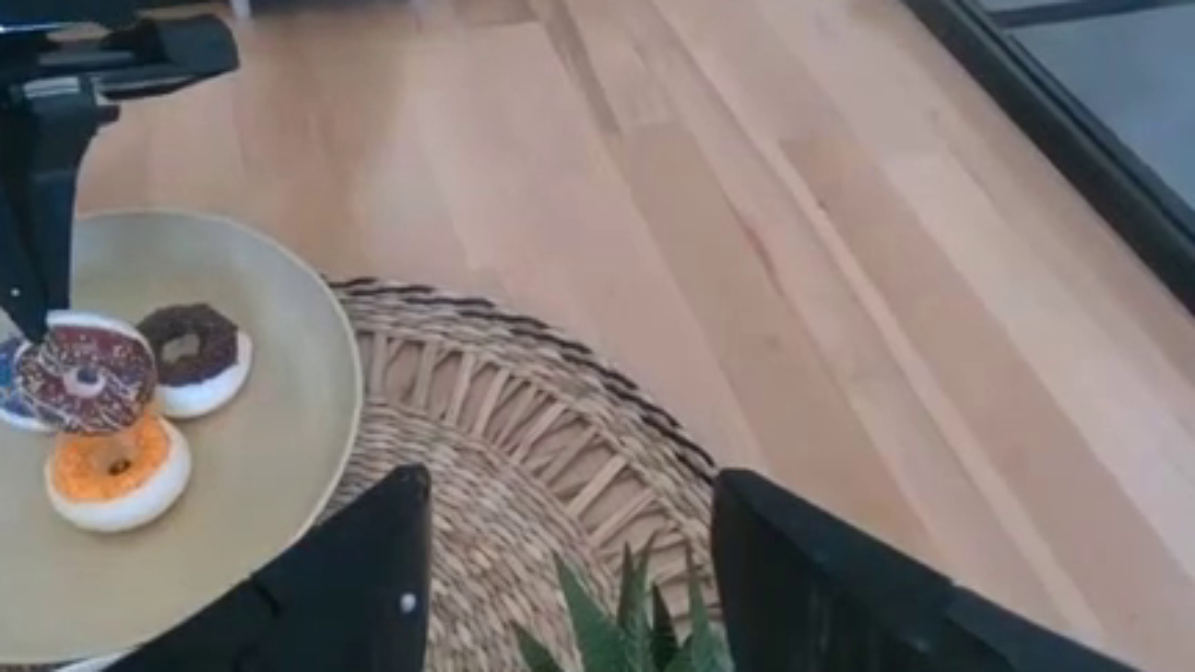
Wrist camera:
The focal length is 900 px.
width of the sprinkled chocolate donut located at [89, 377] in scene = 5 centimetres
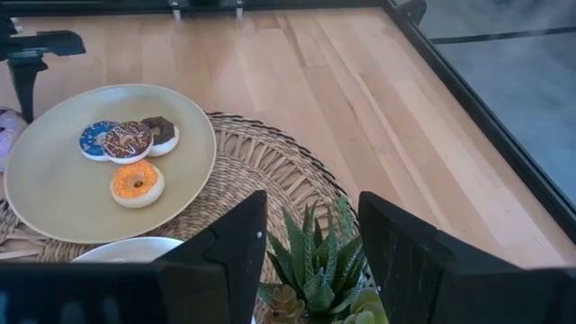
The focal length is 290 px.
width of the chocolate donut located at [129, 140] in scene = 5 centimetres
